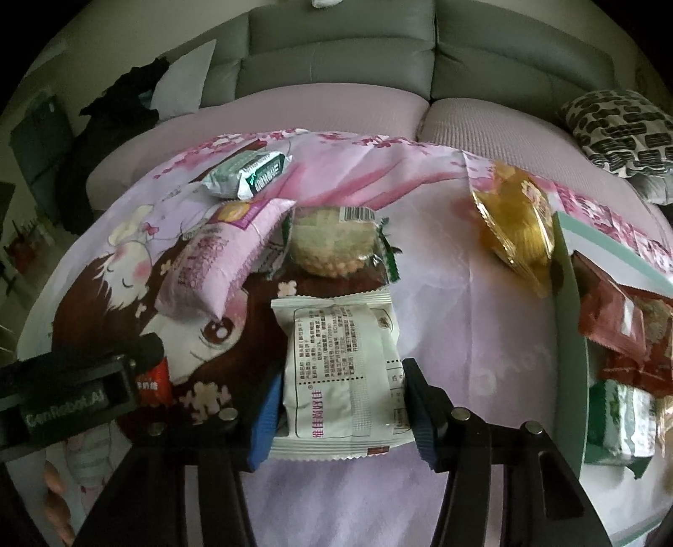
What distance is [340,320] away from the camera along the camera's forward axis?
0.383 ft

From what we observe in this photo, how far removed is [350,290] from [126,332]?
162 mm

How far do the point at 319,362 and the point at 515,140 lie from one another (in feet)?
1.520

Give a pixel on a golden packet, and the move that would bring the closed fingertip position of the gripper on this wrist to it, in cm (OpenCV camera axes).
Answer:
(515, 223), offset (10.5, -8.1, -0.3)

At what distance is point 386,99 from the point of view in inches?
19.59

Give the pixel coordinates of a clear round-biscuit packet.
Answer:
[332,242]

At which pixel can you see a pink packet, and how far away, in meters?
[219, 261], 0.129 meters

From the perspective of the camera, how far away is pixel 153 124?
68.7cm

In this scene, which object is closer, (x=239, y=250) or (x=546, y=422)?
(x=546, y=422)

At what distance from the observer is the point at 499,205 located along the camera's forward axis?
131 mm

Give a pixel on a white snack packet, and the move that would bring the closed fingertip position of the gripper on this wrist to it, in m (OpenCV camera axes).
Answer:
[341,370], offset (-0.001, -0.007, -0.028)

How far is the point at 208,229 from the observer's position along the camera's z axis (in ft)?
0.469

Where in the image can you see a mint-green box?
(576, 379)

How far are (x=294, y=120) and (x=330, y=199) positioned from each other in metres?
0.324

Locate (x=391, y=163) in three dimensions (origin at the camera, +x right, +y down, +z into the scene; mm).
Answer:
(50, -132, 228)

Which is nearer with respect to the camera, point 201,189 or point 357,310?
point 357,310

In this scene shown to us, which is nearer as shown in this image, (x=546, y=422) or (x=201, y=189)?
(x=546, y=422)

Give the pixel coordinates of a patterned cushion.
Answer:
[618, 126]

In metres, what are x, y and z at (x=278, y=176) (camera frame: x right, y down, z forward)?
(-0.059, -0.113, 0.220)

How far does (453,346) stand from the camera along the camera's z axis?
0.398 feet

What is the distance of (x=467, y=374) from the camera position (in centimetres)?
11.2

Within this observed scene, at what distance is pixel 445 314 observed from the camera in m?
0.132

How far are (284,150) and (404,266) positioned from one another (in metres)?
0.211
